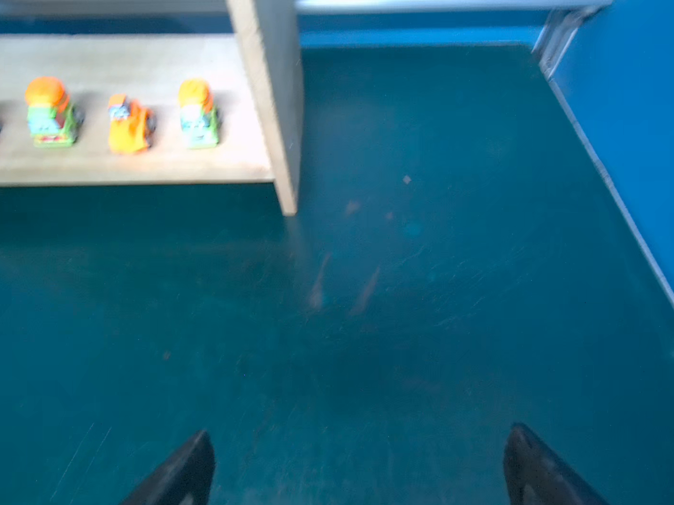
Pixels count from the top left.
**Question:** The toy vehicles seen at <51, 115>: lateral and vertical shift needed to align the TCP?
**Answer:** left 263mm / up 67mm

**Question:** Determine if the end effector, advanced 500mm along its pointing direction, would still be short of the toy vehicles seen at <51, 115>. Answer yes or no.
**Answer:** no

